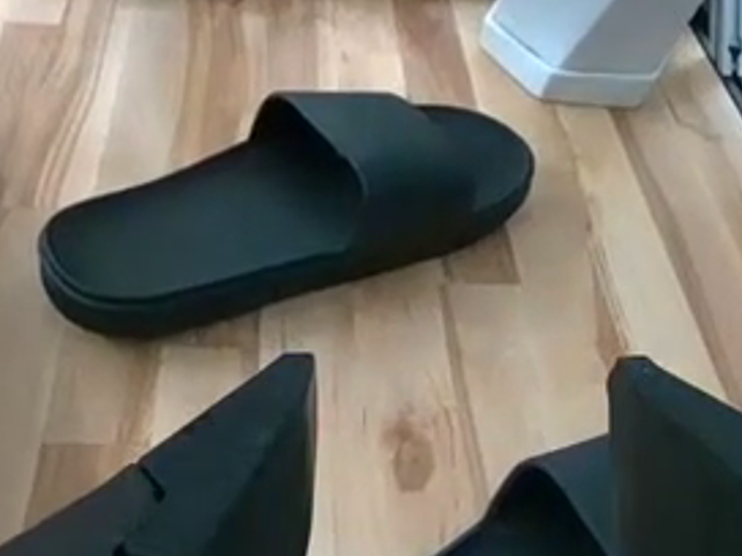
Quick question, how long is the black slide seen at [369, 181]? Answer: 25 cm
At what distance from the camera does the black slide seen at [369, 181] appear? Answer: 41 cm
